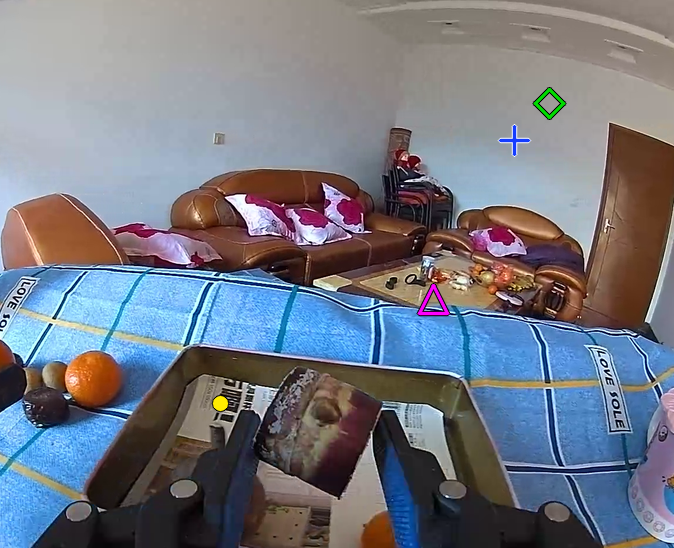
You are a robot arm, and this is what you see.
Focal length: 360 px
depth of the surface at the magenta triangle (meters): 1.51
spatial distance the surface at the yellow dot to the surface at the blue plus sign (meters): 4.33
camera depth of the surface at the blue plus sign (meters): 3.61
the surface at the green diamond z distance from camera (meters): 3.28
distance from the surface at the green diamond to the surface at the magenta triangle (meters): 3.43
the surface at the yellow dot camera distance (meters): 0.24
